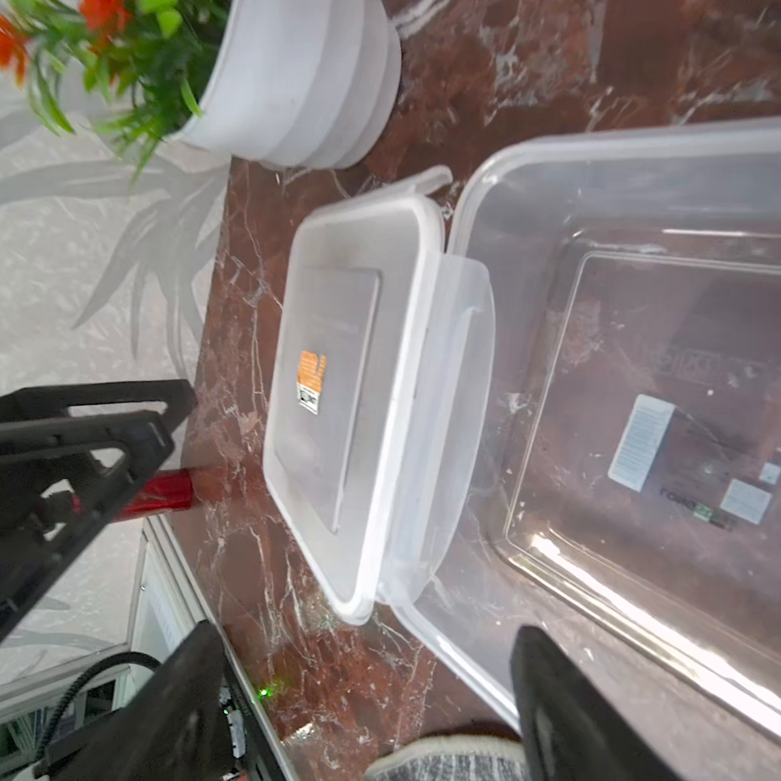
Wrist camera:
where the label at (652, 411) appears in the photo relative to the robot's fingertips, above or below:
Above.
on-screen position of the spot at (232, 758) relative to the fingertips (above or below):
Below.
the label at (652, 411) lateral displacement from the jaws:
5 inches right.
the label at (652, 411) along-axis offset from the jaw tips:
4 inches.
